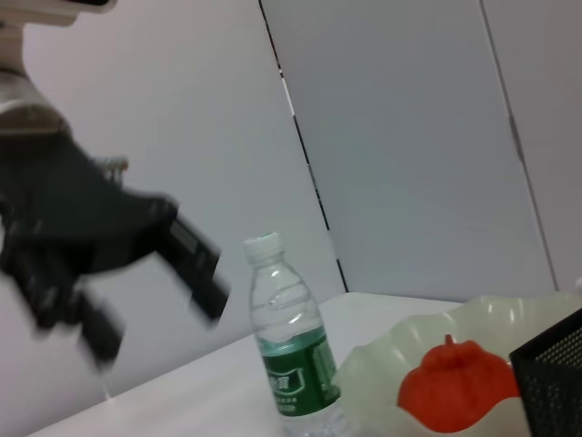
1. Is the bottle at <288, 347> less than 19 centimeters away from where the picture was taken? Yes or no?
No.
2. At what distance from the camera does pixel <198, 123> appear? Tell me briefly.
84.9 centimeters.
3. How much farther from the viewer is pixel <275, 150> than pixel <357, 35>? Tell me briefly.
Approximately 17.2 centimeters.
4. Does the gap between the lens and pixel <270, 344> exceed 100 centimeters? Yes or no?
No.
